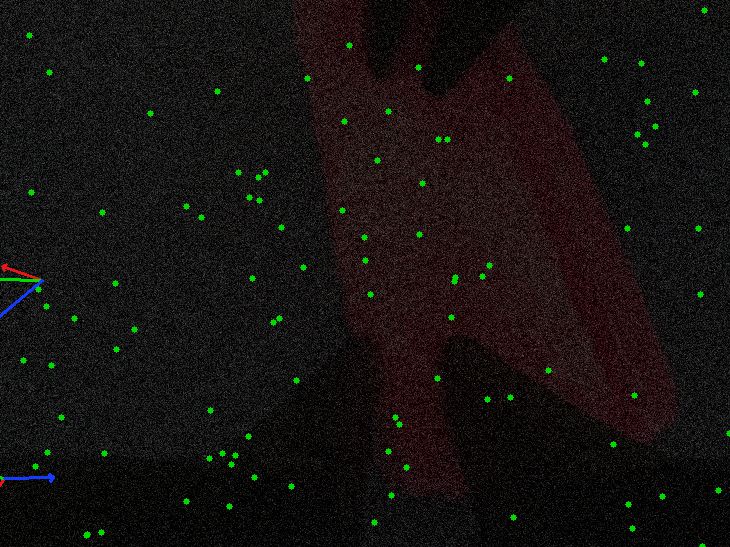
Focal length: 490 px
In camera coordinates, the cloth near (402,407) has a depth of 10.6 cm.
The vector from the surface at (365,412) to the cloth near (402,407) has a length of 2.1 cm.
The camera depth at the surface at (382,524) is 11.1 cm.
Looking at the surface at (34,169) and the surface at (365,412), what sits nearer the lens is the surface at (365,412).
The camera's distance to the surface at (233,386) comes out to 12.8 cm.
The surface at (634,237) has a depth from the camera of 13.2 cm.
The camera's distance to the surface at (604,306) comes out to 11.7 cm.
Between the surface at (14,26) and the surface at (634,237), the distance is 25.7 cm.
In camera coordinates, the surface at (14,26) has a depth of 21.0 cm.
